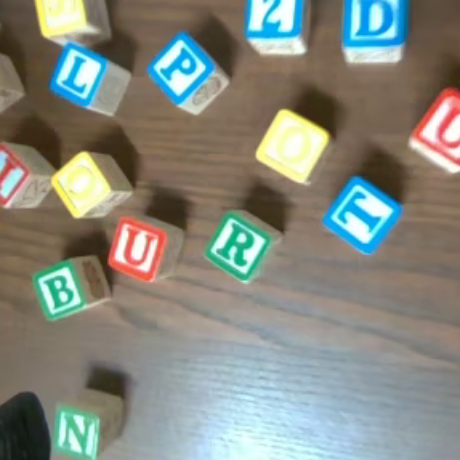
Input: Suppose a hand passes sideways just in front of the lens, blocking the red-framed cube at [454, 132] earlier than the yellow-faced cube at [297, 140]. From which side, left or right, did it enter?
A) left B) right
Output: B) right
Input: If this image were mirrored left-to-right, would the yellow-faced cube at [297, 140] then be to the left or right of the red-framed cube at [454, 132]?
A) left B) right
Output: B) right
